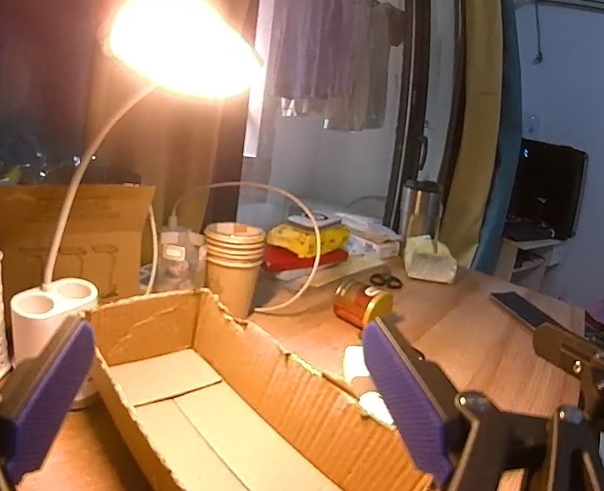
farther target (the open cardboard box at pixel (260, 446), the wooden bench at pixel (475, 341)) - The wooden bench.
depth at the spot at (161, 283) - 39.1cm.
farther from lens, the spot at (507, 205) or the spot at (276, 146) - The spot at (276, 146).
depth of the spot at (18, 223) - 26.7cm.
